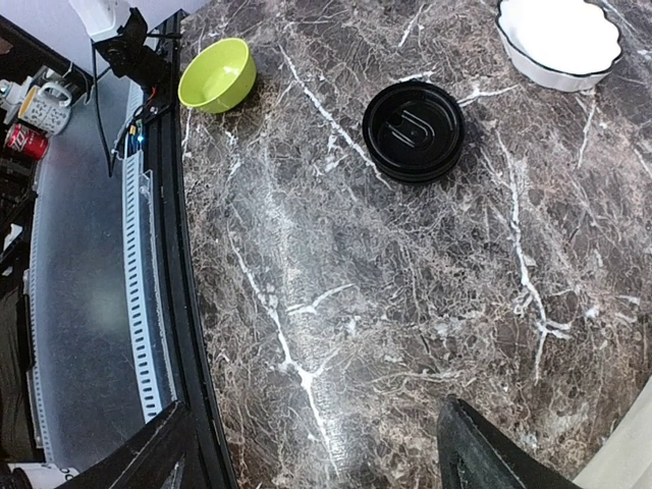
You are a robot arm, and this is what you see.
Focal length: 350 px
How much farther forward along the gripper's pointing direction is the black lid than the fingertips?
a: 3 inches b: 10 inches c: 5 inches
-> b
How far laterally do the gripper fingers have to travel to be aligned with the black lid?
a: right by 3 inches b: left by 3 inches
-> a
